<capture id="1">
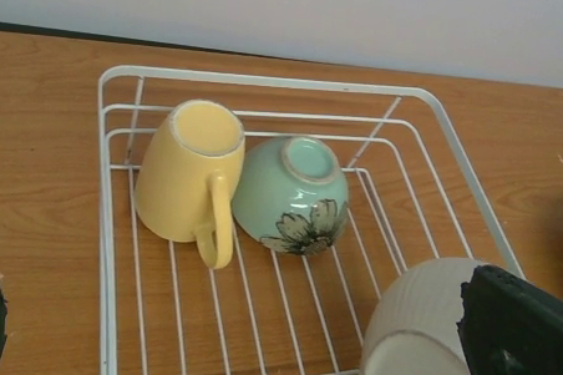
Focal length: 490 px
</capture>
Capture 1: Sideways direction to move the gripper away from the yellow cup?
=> Right.
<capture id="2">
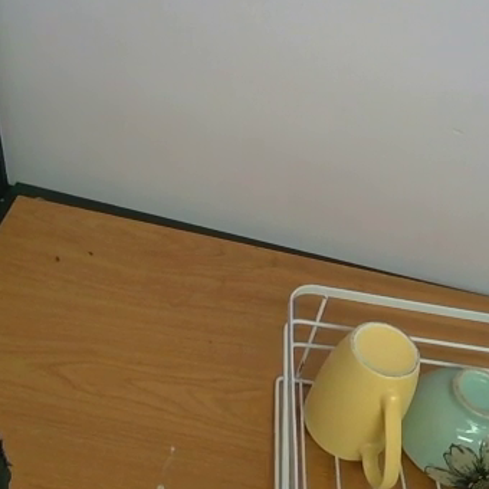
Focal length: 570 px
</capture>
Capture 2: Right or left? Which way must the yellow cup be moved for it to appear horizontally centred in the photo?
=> Left.
